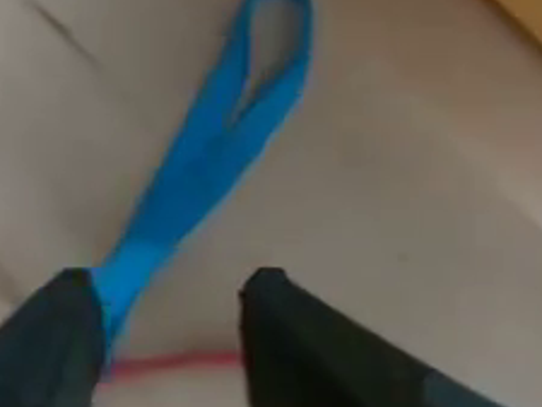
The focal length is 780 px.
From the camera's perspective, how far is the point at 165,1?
0.477ft

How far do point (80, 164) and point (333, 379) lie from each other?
79mm

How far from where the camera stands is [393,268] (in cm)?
15.1

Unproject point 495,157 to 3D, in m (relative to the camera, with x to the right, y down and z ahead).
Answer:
(0.040, -0.009, 0.156)

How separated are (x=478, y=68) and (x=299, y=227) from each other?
4.5 centimetres

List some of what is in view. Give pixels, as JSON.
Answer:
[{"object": "blue rubber band", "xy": [213, 131]}]

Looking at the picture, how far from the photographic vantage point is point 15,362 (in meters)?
0.073

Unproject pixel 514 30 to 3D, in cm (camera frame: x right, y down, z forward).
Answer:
(4.4, -3.3, 15.7)

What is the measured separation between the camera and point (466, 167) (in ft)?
0.507

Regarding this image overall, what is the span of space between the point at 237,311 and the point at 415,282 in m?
0.033

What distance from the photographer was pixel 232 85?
0.481ft

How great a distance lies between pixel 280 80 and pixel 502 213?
1.86 inches

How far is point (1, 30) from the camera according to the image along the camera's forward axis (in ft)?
0.457

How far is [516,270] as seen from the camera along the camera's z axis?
155mm

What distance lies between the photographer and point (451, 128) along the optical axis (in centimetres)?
15.4
